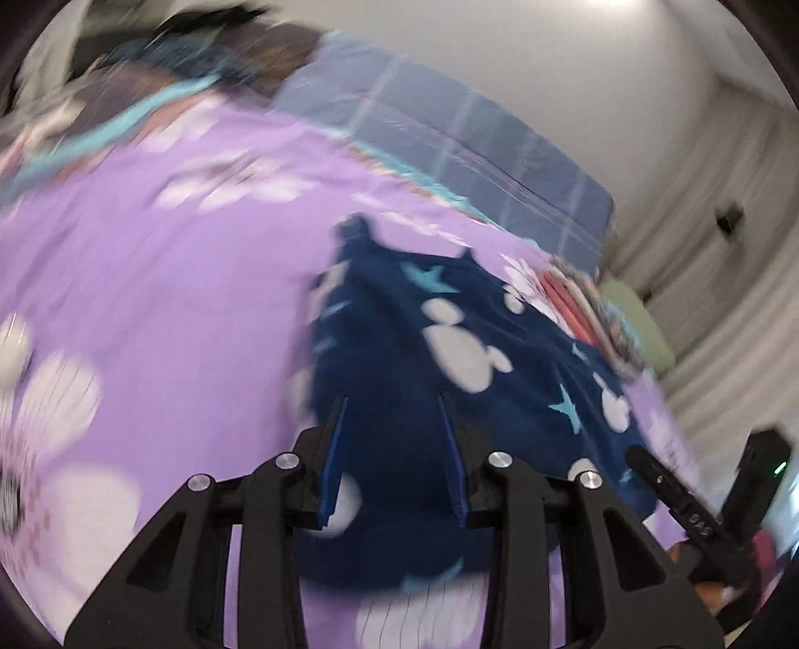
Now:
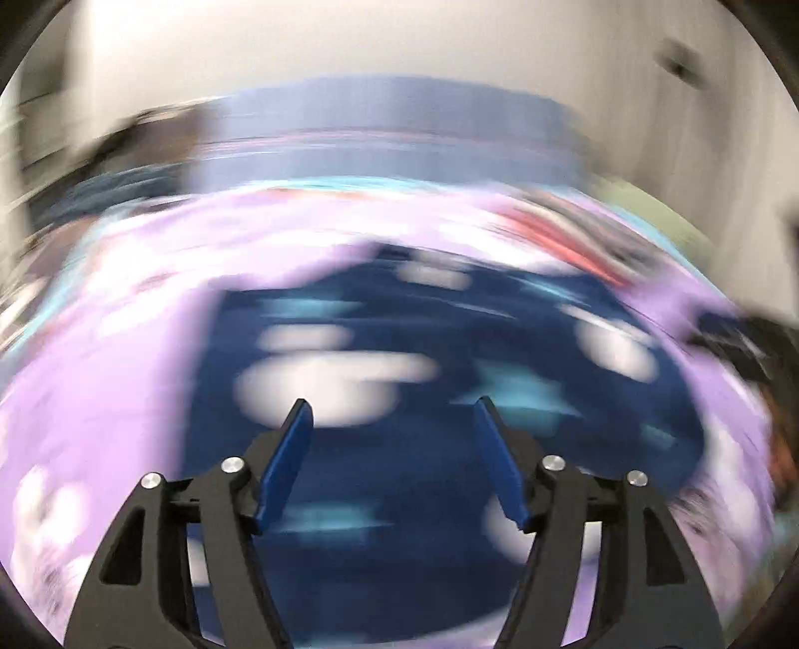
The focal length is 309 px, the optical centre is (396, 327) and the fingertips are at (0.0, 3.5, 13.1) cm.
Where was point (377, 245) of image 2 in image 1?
[463, 250]
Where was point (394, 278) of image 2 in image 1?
[487, 289]
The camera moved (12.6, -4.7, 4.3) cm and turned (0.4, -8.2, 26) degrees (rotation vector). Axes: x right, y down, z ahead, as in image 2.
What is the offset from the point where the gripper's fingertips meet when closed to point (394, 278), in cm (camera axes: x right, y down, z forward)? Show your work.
Same point in image 1: (487, 289)
Lens distortion: small
Corrected for the turn = (487, 289) rotated by (-0.4, 8.2, -26) degrees = (508, 241)
Parallax in x = 508 - 394 = 114 px
Pixels from centre = 508 - 396 = 112 px
Depth = (focal length × move right - pixels from centre × move ahead) / parallax = (309 × 12.6 - 112 × 4.3) / 114 = (3893.4 - 481.6) / 114 = 3411.8 / 114 = 29.9 cm
Right of the camera = (x - centre x) × depth / focal length = (394 - 396) × 29.9 / 309 = -0.2 cm
Down from the camera = (y - centre y) × depth / focal length = (278 - 327) × 29.9 / 309 = -4.7 cm
From the fingertips = (right, down, depth) - fingertips = (-0.2, -4.7, 29.9) - (0.0, 3.5, 13.1) = (-0.2, -8.2, 16.8) cm
Between the fingers? no
